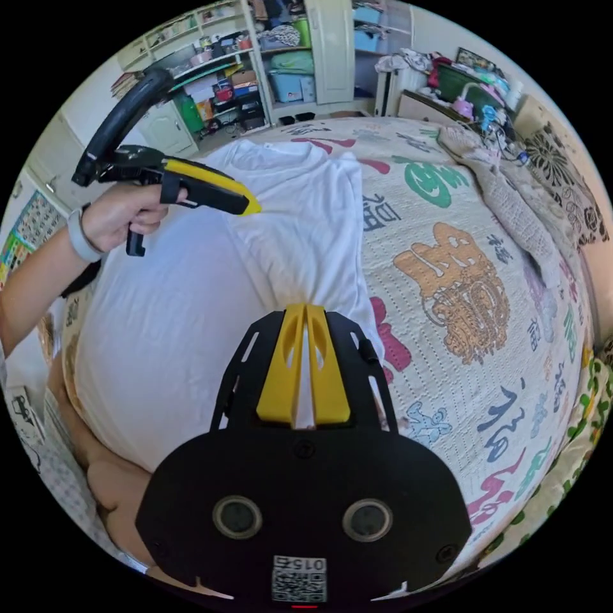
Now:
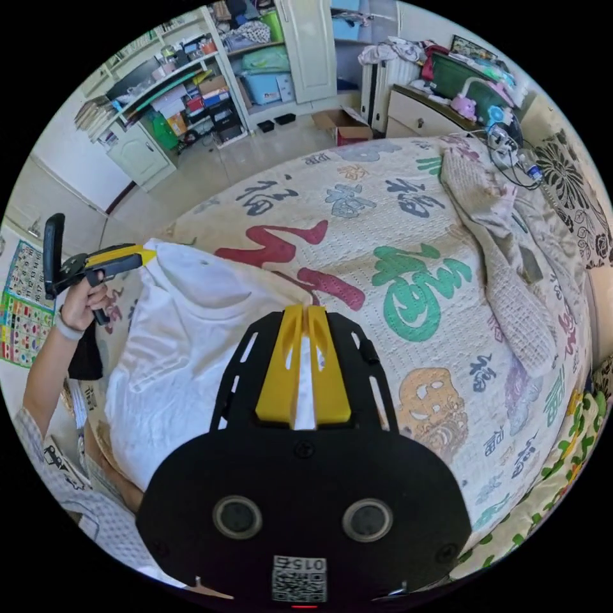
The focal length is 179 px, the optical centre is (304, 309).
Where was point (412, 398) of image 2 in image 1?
[448, 244]
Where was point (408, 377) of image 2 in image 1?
[438, 226]
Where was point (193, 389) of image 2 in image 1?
[215, 228]
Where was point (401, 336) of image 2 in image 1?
[423, 198]
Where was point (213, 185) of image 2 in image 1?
hidden
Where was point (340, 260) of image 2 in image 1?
[366, 155]
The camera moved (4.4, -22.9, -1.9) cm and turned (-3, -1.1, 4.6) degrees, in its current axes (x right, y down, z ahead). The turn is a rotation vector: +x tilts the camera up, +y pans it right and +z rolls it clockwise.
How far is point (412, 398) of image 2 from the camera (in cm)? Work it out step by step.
Same point in image 1: (448, 244)
Lens distortion: too large to triangulate
Depth by eye ~ 19.4 cm
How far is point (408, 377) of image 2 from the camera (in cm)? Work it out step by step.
Same point in image 1: (438, 226)
Lens distortion: too large to triangulate
Depth by eye ~ 20.1 cm
